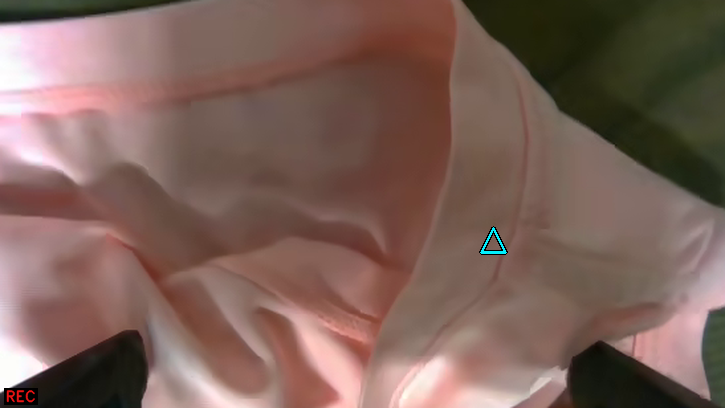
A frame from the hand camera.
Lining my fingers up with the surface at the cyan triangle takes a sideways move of 2.9cm to the right.
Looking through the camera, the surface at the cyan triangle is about 9.0cm away.
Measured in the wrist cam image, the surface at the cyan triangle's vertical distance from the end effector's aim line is 2.8cm up.
